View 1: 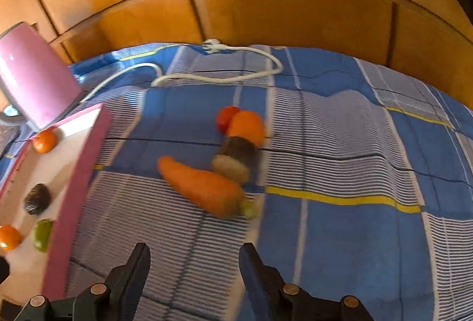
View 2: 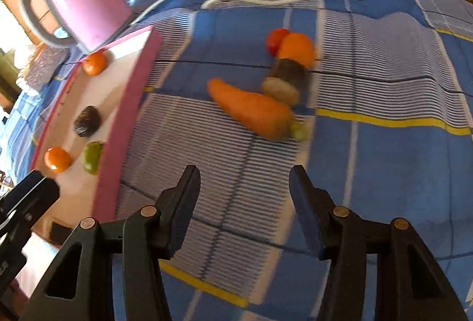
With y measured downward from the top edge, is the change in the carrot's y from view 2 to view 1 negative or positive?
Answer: positive
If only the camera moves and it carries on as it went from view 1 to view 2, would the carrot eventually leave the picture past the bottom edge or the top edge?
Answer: the top edge
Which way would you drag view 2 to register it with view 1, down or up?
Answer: down
